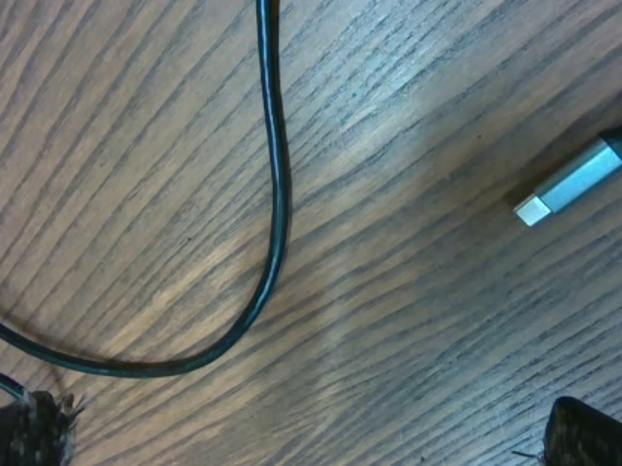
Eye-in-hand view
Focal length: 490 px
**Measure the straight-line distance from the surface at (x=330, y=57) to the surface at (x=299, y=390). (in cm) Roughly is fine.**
11

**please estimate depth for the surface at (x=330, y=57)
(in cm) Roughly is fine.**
14

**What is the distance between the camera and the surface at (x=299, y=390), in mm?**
171

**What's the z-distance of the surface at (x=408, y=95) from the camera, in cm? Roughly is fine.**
14

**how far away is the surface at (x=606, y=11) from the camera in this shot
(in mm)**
120

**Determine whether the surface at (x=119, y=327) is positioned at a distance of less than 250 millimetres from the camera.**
yes

